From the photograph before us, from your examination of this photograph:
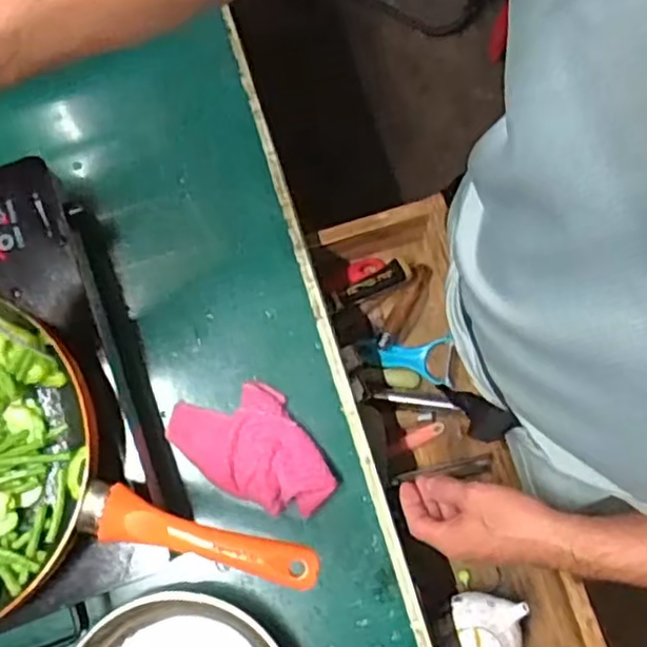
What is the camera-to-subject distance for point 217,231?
717 mm

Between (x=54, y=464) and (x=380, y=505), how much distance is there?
0.947 ft

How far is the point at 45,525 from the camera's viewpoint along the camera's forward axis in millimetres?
569

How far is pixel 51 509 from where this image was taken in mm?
573

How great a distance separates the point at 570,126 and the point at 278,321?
1.414 ft

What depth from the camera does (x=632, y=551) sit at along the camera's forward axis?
485 millimetres

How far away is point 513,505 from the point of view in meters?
0.538

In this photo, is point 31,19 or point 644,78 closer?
point 644,78

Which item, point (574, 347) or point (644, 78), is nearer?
point (644, 78)

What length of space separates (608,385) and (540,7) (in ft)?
0.571

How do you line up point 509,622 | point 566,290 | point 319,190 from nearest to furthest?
point 566,290 → point 509,622 → point 319,190

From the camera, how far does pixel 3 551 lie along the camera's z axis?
55.6 centimetres

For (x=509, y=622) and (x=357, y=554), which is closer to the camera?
(x=357, y=554)

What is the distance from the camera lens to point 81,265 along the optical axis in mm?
646

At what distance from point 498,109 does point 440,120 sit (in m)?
0.145

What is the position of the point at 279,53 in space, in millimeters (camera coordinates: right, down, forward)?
(-94, -580, 1481)

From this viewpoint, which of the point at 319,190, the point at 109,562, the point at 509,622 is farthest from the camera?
the point at 319,190

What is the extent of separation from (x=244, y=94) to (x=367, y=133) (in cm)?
86.0

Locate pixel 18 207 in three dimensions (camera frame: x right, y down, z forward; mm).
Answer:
(-277, -106, 627)

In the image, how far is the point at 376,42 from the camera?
1.589m

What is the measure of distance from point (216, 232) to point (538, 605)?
53.0 cm

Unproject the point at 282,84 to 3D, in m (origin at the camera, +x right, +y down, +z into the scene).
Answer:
(-0.088, -0.516, 1.494)

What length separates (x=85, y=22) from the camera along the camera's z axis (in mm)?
380
